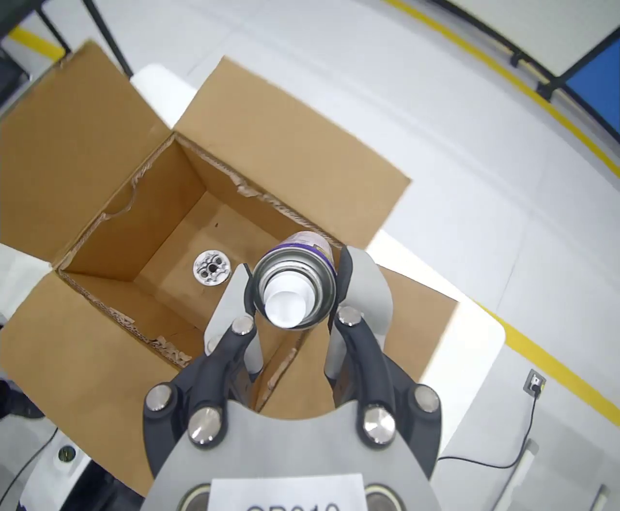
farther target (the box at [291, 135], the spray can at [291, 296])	The box
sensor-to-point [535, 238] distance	117.9 centimetres
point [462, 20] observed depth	139.4 centimetres
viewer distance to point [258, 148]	30.4 centimetres
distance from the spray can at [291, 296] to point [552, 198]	185.9 centimetres
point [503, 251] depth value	114.9 centimetres
